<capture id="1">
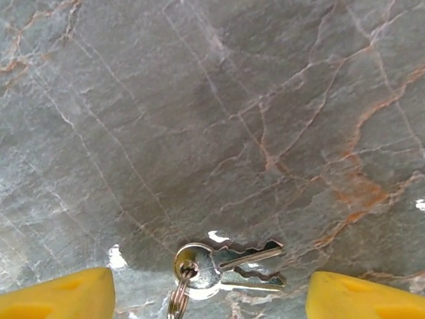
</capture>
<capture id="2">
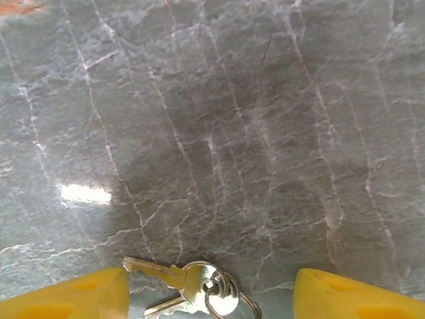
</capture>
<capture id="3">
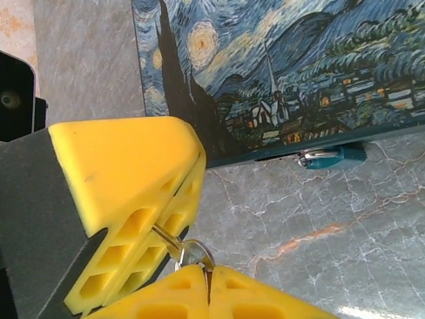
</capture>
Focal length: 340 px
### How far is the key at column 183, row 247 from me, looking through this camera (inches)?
4.1 inches

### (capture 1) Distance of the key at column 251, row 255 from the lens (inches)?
3.6 inches

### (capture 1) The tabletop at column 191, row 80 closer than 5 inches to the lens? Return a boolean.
True

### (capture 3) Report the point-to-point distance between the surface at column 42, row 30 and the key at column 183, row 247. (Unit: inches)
25.3 inches

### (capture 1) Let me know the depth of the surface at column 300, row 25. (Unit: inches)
2.9 inches

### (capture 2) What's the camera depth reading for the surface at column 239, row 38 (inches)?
3.0 inches

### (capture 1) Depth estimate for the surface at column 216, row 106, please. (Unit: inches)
3.2 inches

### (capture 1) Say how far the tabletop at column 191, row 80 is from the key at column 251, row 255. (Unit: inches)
1.9 inches

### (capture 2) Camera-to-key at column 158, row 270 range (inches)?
3.8 inches

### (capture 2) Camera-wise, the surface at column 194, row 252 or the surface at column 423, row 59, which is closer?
The surface at column 423, row 59

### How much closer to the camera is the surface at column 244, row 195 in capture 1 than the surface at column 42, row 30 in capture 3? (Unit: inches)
20.6 inches

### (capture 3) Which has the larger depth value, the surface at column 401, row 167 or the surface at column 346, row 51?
The surface at column 401, row 167

